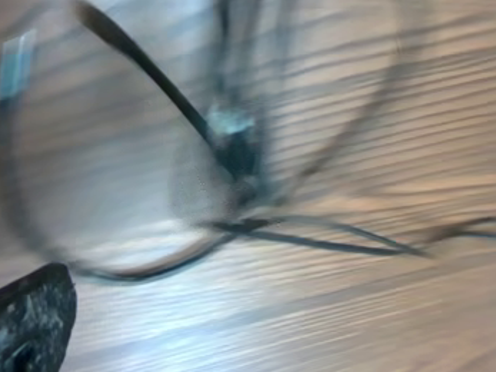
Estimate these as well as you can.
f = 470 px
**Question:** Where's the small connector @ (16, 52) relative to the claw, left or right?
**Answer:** Left.

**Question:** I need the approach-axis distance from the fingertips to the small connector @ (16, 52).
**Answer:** Close to 13.5 centimetres.

